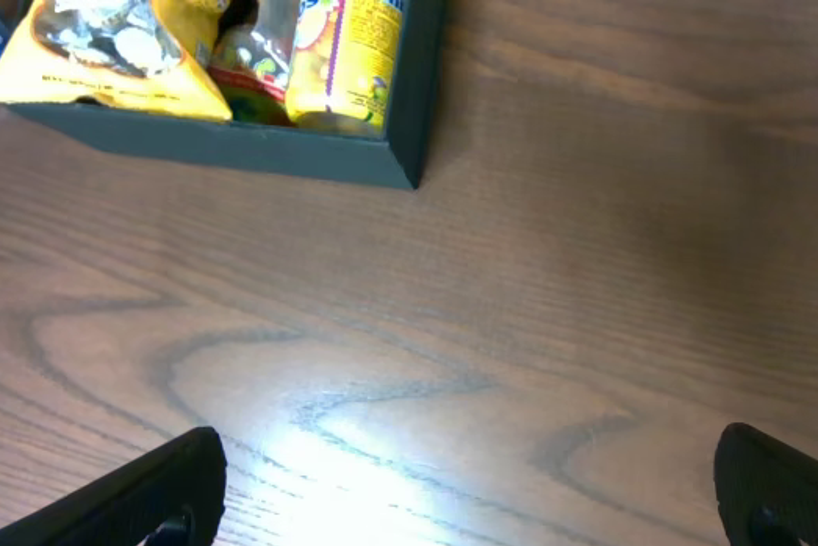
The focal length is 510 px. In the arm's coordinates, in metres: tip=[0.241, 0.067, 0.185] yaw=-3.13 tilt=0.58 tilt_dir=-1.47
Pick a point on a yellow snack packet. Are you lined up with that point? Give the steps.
Yellow snack packet: at (114, 52)
Where the gripper would land: (484, 393)
Error right in the picture ≈ -0.175 m
Error up in the picture ≈ 0.164 m
Picture right, in the arm's axes = (cos(yaw), sin(yaw)) = (cos(-3.13), sin(-3.13)) = (-1.000, -0.012)
Picture up, in the arm's axes = (-sin(yaw), cos(yaw)) = (0.012, -1.000)
Move = error right * picture right + error up * picture up = -0.175 * (-1.000, -0.012) + 0.164 * (0.012, -1.000) = (0.177, -0.162) m
New position = tip + move = (0.241, 0.067) + (0.177, -0.162) = (0.418, -0.095) m
Distance to move = sqrt(0.177^2 + (-0.162)^2) = 0.240 m
Lined up (within 0.02 m)? 0.240 >= 0.02, so no
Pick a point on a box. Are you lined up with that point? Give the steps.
Box: at (379, 161)
Where the gripper would land: (484, 393)
Error right in the picture ≈ -0.052 m
Error up in the picture ≈ 0.117 m
Picture right, in the arm's axes = (cos(yaw), sin(yaw)) = (cos(-3.13), sin(-3.13)) = (-1.000, -0.012)
Picture up, in the arm's axes = (-sin(yaw), cos(yaw)) = (0.012, -1.000)
Move = error right * picture right + error up * picture up = -0.052 * (-1.000, -0.012) + 0.117 * (0.012, -1.000) = (0.053, -0.116) m
New position = tip + move = (0.241, 0.067) + (0.053, -0.116) = (0.294, -0.049) m
Distance to move = sqrt(0.053^2 + (-0.116)^2) = 0.128 m
Lined up (within 0.02 m)? 0.128 >= 0.02, so no
